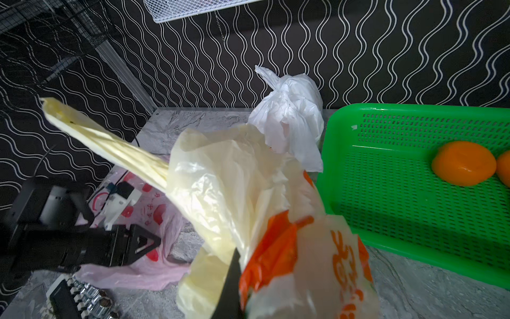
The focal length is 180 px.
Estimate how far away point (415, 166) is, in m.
0.38
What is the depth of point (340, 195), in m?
0.38
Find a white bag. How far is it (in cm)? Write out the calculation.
Location: (285, 115)
Edge pixels: (250, 114), (323, 124)
Apparent size = sqrt((323 - 250)^2 + (124 - 114)^2) = 74 px
True size ≈ 15.4 cm
Depth = focal length * true size / apparent size = 180 * 15.4 / 74 = 37.5 cm
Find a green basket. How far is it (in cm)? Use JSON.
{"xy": [443, 224], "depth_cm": 31.6}
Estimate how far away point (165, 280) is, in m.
0.38
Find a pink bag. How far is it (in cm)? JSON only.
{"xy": [156, 270], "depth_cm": 38.8}
